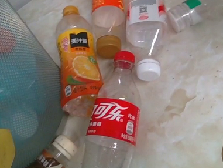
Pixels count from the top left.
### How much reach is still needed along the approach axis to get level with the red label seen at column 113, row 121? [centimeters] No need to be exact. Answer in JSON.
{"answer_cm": 13}

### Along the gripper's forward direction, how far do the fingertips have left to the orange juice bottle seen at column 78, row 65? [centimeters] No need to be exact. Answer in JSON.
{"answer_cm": 21}

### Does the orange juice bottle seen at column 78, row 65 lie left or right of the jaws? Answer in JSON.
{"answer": "left"}

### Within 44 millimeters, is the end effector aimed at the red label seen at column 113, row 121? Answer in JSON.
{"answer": false}

